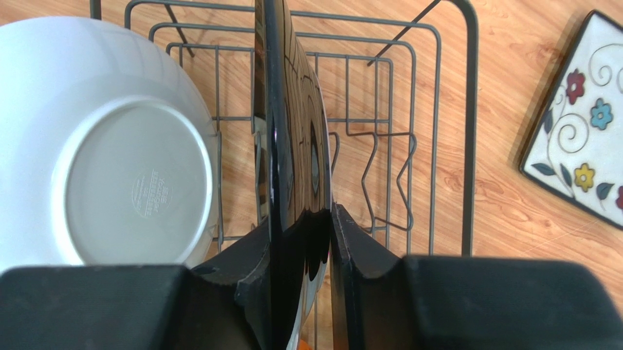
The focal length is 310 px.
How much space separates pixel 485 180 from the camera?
1.208ft

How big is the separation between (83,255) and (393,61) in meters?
0.315

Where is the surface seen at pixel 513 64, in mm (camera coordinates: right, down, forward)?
(242, -128, 365)

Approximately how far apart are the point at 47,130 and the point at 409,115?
1.010 ft

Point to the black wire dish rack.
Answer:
[468,110]

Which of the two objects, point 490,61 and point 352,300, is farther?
point 490,61

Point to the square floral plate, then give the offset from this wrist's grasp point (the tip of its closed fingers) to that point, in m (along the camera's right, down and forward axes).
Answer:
(578, 145), offset (0.334, -0.052, 0.232)

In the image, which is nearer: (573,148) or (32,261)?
(32,261)

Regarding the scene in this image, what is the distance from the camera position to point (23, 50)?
0.127 metres

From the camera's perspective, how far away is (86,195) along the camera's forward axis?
0.481 feet

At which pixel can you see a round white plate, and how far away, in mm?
(110, 145), 155 mm

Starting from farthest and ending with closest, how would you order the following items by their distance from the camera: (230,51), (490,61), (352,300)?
(490,61) > (230,51) > (352,300)

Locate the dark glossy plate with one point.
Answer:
[281, 131]

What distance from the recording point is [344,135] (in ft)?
1.075

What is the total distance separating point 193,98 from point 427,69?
0.255 meters

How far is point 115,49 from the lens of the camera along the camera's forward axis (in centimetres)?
15.6

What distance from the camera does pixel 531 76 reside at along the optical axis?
1.219ft

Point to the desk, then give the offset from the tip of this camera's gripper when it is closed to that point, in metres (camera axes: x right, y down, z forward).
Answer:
[504, 211], offset (0.239, 0.028, 0.228)

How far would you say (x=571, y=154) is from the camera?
380 mm

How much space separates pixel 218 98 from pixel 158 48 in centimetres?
11.3

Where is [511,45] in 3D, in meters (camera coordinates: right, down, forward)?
(0.239, -0.150, 0.363)

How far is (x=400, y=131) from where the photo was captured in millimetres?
341
